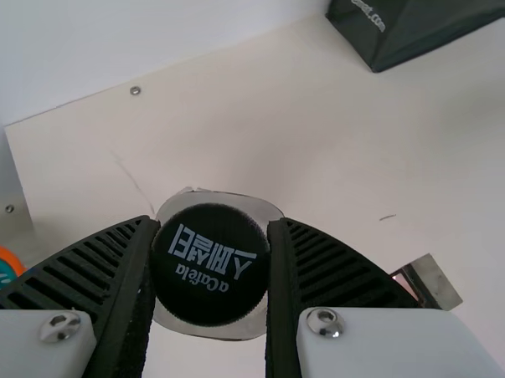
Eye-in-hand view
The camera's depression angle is 67°.
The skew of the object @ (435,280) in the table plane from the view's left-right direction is 62°.
